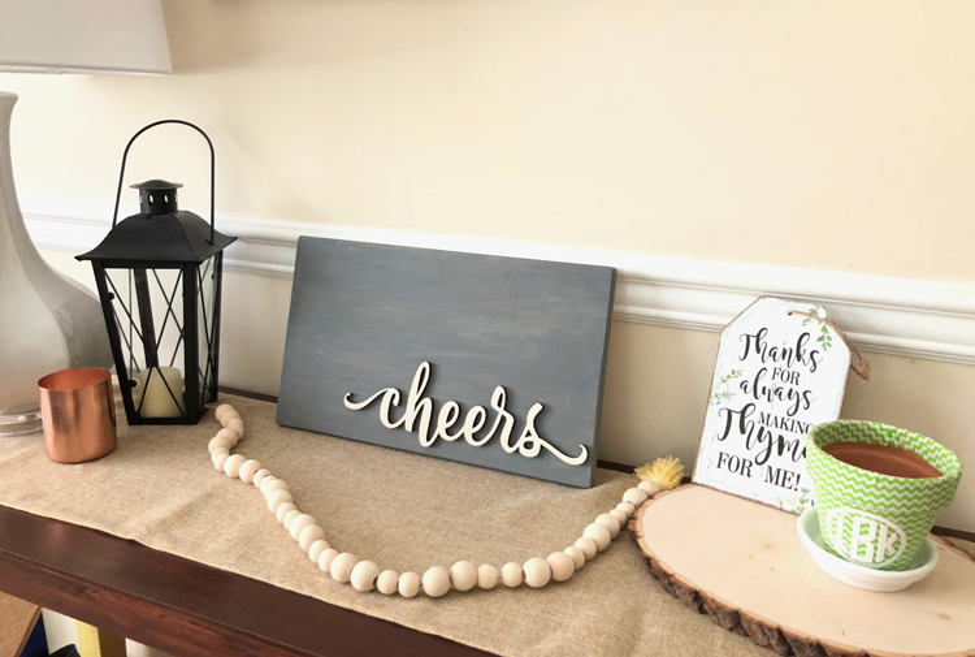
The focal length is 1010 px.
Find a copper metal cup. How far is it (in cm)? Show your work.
Location: (78, 414)
Endpoints: (77, 368), (79, 462)
Span in pixels = sqrt((79 - 77)**2 + (462 - 368)**2) = 94 px
Actual span ~ 8.6 cm
Depth = focal length * actual span / span in pixels = 1010 * 8.6 / 94 = 92.4 cm
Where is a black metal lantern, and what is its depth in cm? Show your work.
Location: (163, 299)
Endpoints: (157, 122), (165, 422)
Span in pixels = sqrt((165 - 157)**2 + (422 - 122)**2) = 300 px
Actual span ~ 29.6 cm
Depth = focal length * actual span / span in pixels = 1010 * 29.6 / 300 = 99.7 cm
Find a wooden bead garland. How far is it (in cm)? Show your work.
Location: (411, 579)
Endpoints: (212, 462), (594, 556)
Span in pixels = sqrt((594 - 212)**2 + (556 - 462)**2) = 393 px
Actual span ~ 30.9 cm
Depth = focal length * actual span / span in pixels = 1010 * 30.9 / 393 = 79.4 cm
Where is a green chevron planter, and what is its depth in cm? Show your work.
Location: (875, 496)
Endpoints: (809, 432), (923, 539)
Span in pixels = sqrt((923 - 809)**2 + (539 - 432)**2) = 156 px
Actual span ~ 11.4 cm
Depth = focal length * actual span / span in pixels = 1010 * 11.4 / 156 = 73.8 cm
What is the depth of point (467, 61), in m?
0.94
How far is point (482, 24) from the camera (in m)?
0.92
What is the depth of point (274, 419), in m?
1.03
